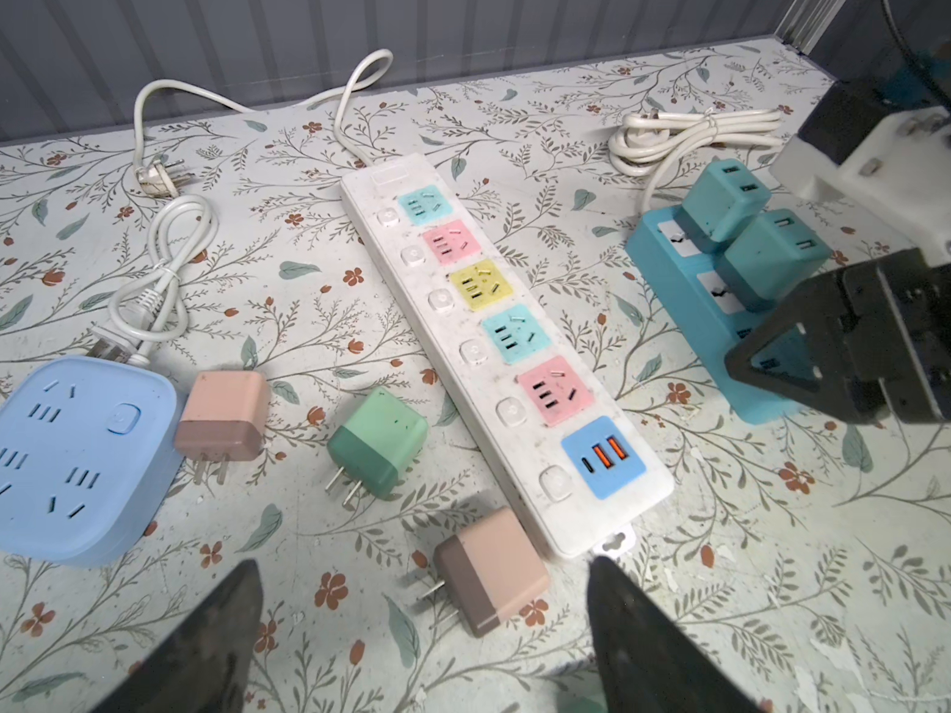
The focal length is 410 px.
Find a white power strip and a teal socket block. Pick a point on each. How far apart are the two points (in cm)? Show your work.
White power strip: at (509, 373), depth ≈ 24.8 cm
Teal socket block: at (680, 278), depth ≈ 29.1 cm
Difference across the image ≈ 14.3 cm
Depth difference = 29.1 − 24.8 = 4.3 cm
Total distance = √(difference across the image² + depth difference²) = √(14.3² + 4.3²) = 14.9 cm
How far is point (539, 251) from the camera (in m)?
0.34
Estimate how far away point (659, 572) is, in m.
0.22
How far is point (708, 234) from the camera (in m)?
0.29
